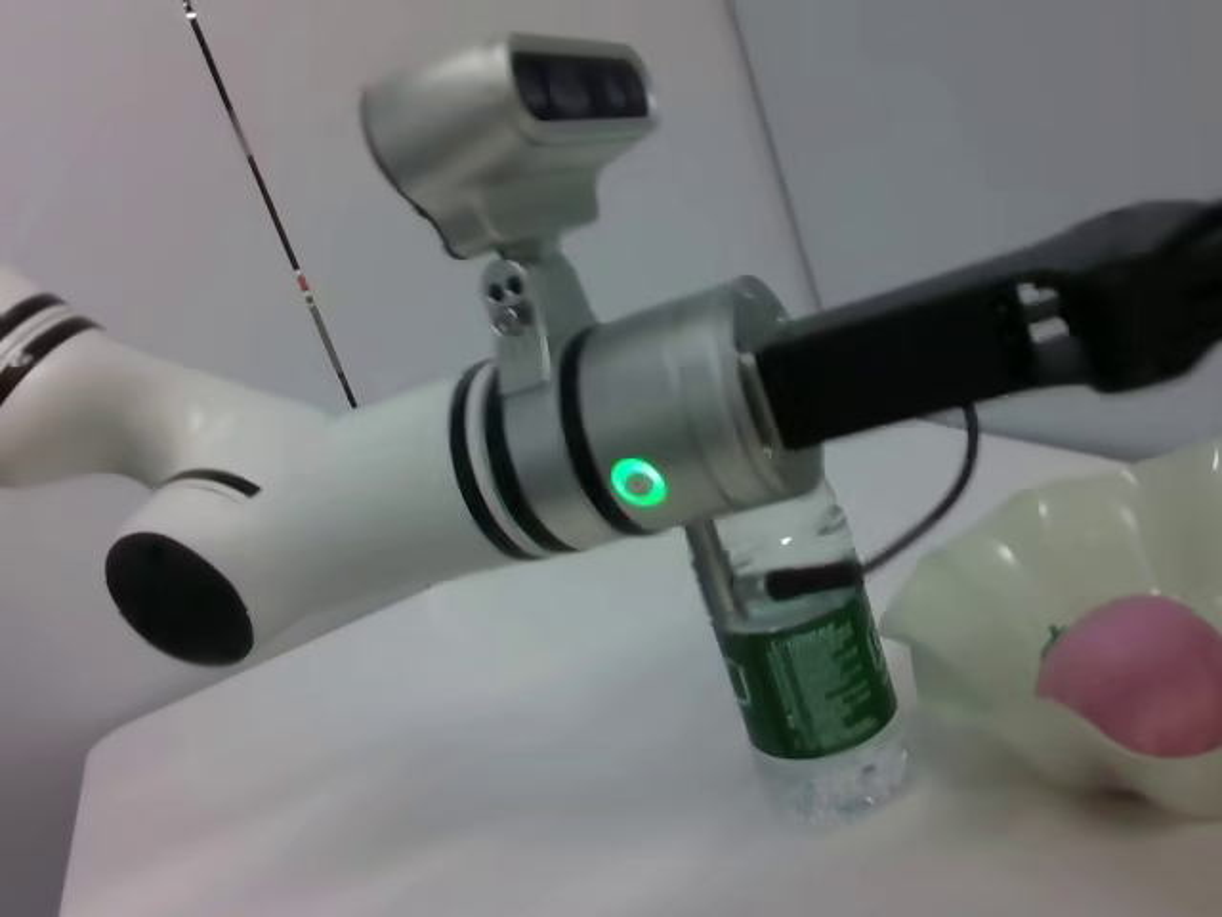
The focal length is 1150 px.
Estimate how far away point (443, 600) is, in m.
0.795
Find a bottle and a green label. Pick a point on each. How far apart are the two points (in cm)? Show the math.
Bottle: at (799, 644), depth ≈ 41.1 cm
Green label: at (812, 682), depth ≈ 41.5 cm
Gap in the image plane ≈ 1.5 cm
Depth gap = 41.5 - 41.1 = 0.4 cm
Straight-line distance = sqrt(gap in the image plane^2 + depth gap^2) = sqrt(1.5^2 + 0.4^2) = 1.6 cm
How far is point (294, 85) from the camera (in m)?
0.769
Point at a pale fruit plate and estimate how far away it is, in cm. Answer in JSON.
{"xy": [1066, 545], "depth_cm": 49.7}
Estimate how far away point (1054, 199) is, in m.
0.635
